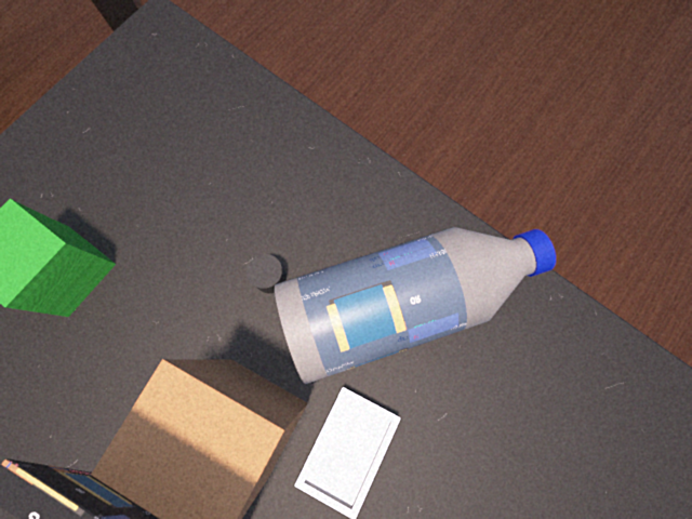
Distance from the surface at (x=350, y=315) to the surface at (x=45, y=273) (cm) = 19 centimeters
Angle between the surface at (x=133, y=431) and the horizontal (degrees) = 0 degrees
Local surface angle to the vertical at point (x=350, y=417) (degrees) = 90 degrees
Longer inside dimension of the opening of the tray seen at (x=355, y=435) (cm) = 6 centimeters
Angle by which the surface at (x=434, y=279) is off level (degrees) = 0 degrees
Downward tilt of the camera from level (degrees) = 76 degrees
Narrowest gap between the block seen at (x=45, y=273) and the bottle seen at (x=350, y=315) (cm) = 13 centimeters
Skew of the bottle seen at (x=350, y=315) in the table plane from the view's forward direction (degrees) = 72 degrees
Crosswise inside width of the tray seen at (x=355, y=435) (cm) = 4 centimeters
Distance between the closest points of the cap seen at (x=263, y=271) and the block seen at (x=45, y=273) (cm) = 11 centimeters
